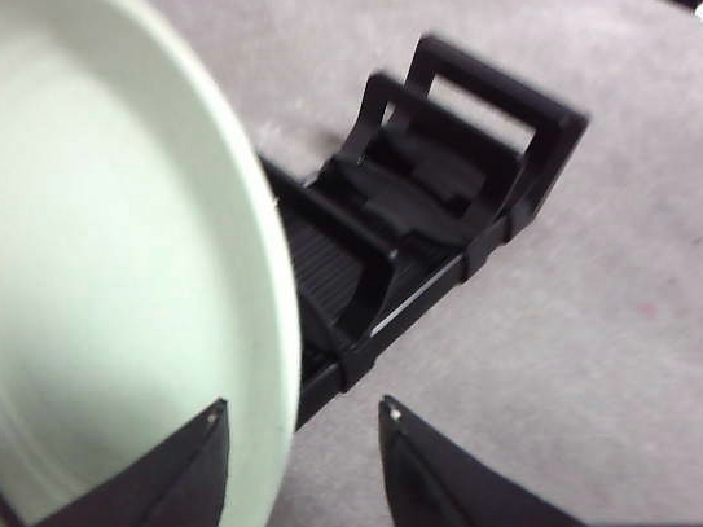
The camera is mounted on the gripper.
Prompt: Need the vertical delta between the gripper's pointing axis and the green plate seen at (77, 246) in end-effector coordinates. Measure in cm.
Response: 1.8 centimetres up

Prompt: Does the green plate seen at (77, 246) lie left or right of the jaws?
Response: left

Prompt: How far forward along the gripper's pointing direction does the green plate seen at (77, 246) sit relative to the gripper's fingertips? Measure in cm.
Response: 8.0 centimetres

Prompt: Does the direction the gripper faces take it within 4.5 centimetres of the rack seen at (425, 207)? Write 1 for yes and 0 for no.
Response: 0

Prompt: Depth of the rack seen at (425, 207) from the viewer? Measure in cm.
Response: 36.1 centimetres

